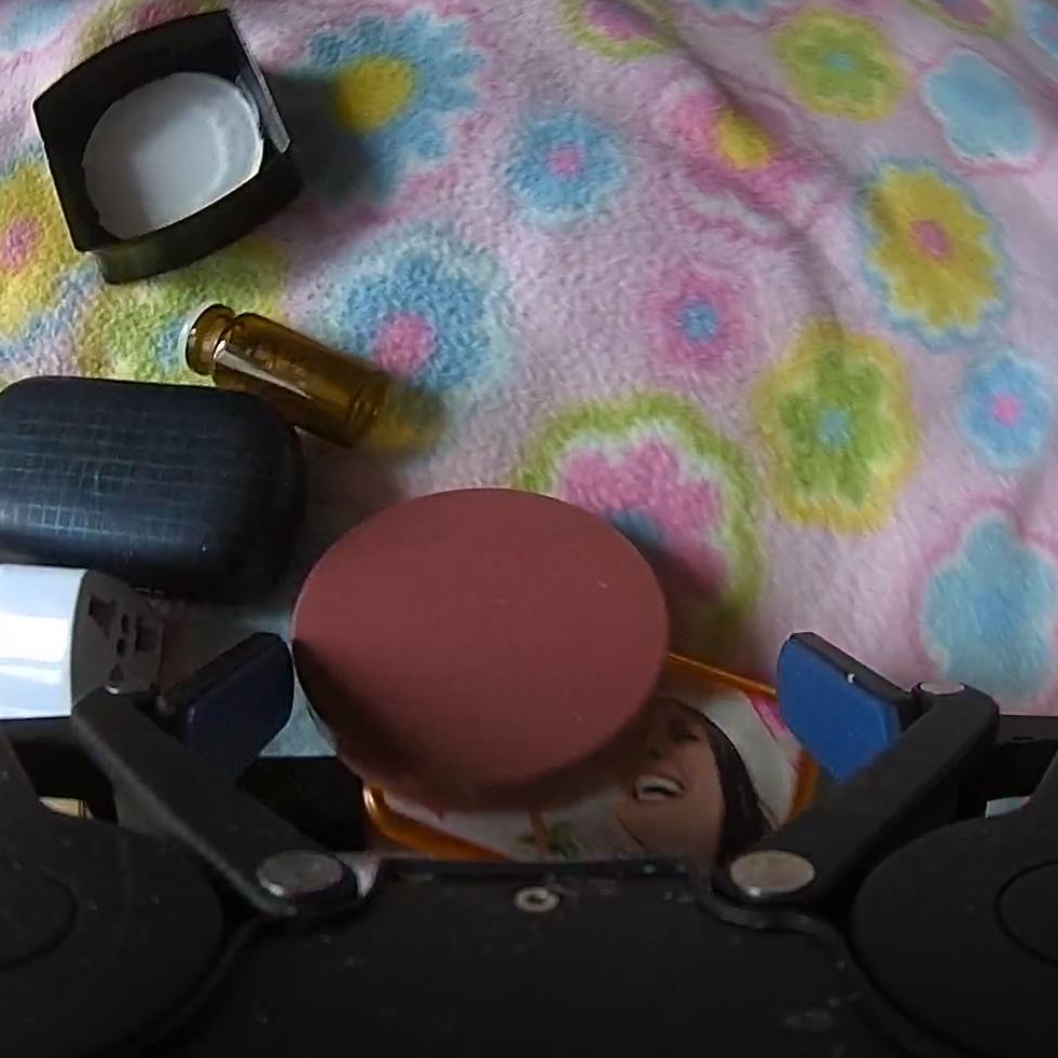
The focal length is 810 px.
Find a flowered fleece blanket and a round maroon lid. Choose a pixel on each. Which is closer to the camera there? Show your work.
Flowered fleece blanket: pixel (895, 88), depth ≈ 23.9 cm
Round maroon lid: pixel (482, 644), depth ≈ 13.0 cm
Compare the depths: 13.0 < 23.9
Closer: round maroon lid
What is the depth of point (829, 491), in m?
0.196
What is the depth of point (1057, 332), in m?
0.206
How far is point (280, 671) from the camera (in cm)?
12.0
